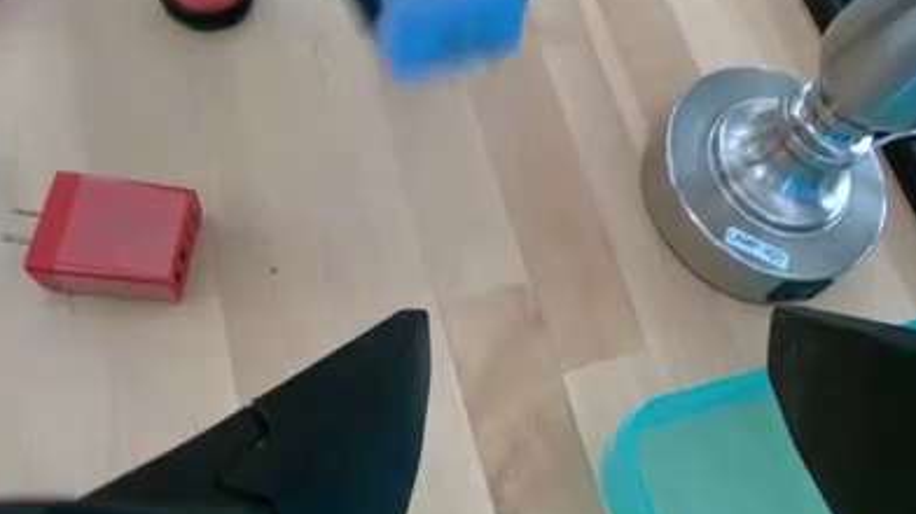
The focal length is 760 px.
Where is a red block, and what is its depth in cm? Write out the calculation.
Position in the image: (118, 225)
Endpoints: (105, 293), (121, 180)
Apparent size = √((121 − 105)² + (293 − 180)²) = 114 px
Physical size ≈ 4.9 cm
Distance = focal length × physical size / apparent size = 760 × 4.9 / 114 = 32.7 cm
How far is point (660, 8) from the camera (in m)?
0.472
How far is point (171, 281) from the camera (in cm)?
31.4
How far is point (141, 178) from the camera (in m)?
0.352
